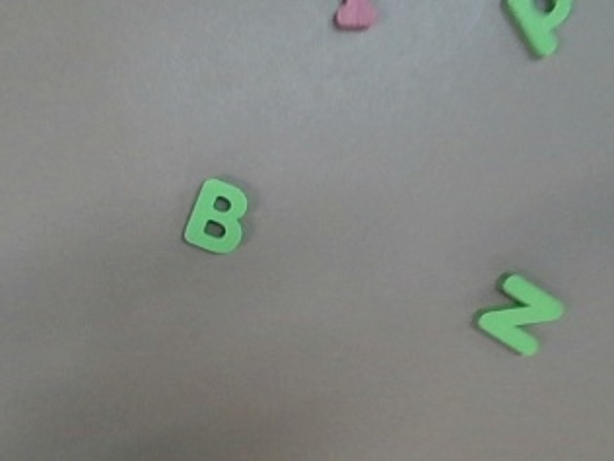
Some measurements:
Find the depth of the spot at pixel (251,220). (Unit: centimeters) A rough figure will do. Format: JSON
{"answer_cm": 35}

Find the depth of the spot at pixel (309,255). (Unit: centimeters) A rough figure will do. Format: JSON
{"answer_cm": 35}

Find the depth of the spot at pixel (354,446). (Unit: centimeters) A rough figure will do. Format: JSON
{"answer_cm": 36}

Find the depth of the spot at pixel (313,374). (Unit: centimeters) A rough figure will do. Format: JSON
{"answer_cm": 36}

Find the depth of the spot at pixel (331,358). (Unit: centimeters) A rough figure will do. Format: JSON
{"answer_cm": 36}

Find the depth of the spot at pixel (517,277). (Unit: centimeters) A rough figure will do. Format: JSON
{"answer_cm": 35}

